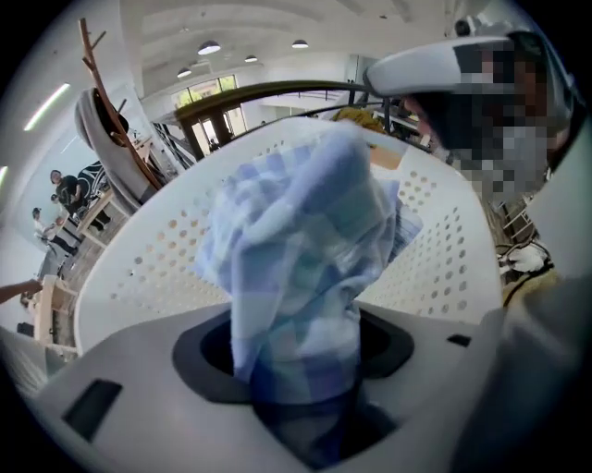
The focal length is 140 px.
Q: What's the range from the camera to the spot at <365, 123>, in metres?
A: The depth is 0.538 m.
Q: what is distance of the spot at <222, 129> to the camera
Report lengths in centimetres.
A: Depth: 51.8 cm.
